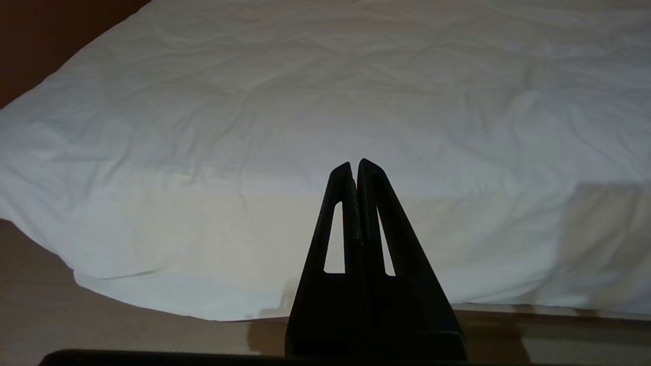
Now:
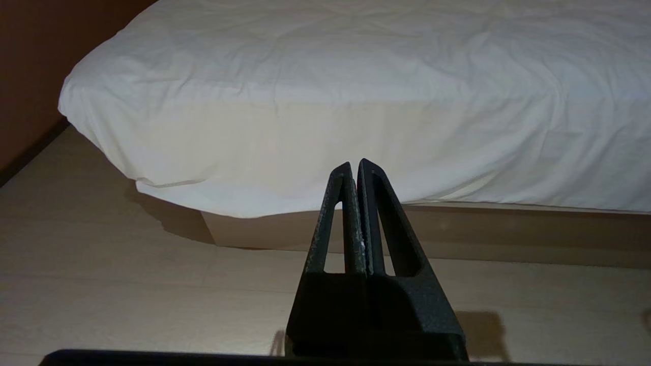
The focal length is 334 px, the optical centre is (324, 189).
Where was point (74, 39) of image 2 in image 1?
[38, 58]
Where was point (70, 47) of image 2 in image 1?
[33, 67]
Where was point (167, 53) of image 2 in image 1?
[97, 119]
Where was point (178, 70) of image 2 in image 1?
[109, 146]
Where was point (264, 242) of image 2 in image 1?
hidden
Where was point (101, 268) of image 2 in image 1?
[52, 345]
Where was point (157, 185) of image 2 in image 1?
[99, 278]
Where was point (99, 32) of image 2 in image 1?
[70, 48]
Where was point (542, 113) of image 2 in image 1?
[620, 214]
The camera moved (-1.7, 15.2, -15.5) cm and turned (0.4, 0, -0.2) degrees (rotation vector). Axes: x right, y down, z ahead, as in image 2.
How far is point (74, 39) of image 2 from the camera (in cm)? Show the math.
In image 1: (38, 58)
Lens distortion: small
Corrected for the turn = (38, 58) rotated by (-0.4, 0, 0.2) degrees = (39, 60)
Shift in x = 39 − 74 = -35 px
Pixels from centre = 39 − 324 = -285 px
Depth = (focal length × move right − pixels from centre × move ahead) / shift = (334 × (-1.7) − (-285) × (-15.5)) / (-35) = (-567.8 − 4417.5) / (-35) = -4985.3 / (-35) = 142.4 cm
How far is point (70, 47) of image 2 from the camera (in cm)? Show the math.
In image 1: (33, 67)
Lens distortion: small
Corrected for the turn = (33, 67) rotated by (-0.4, 0, 0.2) degrees = (34, 69)
Shift in x = 34 − 70 = -36 px
Pixels from centre = 34 − 324 = -290 px
Depth = (focal length × move right − pixels from centre × move ahead) / shift = (334 × (-1.7) − (-290) × (-15.5)) / (-36) = (-567.8 − 4495) / (-36) = -5062.8 / (-36) = 140.6 cm
